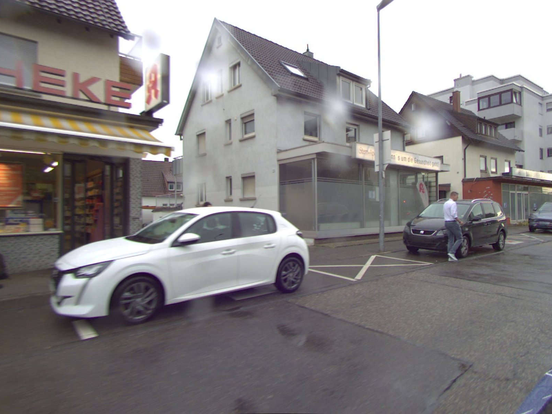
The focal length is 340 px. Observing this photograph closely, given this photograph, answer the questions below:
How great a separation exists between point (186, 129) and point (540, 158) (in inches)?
1672

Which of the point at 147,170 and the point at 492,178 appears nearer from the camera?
the point at 492,178

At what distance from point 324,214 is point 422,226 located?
3467 mm

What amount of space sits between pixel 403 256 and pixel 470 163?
19.5 m

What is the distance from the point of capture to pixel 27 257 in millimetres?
7086

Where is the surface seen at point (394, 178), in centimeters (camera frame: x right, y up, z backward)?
(548, 127, -1569)

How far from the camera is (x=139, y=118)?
25.6 ft

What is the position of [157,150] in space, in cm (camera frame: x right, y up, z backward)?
(-228, 104, -660)

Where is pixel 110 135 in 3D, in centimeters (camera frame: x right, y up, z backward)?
(-292, 122, -610)

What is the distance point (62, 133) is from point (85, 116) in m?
1.90

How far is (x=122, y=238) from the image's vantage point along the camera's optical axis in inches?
221

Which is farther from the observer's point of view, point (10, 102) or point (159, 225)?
point (10, 102)

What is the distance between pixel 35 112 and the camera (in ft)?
22.3

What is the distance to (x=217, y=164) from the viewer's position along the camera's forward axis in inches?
695

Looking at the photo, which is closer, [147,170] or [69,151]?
[69,151]

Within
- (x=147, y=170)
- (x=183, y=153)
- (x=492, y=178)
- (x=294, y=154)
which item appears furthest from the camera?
(x=147, y=170)

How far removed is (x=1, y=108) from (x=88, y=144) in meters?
2.20

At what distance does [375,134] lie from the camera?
11415 millimetres

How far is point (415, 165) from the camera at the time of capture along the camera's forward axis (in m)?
15.4

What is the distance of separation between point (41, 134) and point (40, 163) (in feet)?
31.2

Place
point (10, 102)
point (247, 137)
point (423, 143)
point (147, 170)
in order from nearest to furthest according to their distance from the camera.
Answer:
1. point (10, 102)
2. point (247, 137)
3. point (423, 143)
4. point (147, 170)

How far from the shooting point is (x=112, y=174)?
8.58 meters

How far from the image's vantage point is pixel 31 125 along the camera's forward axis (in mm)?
5375
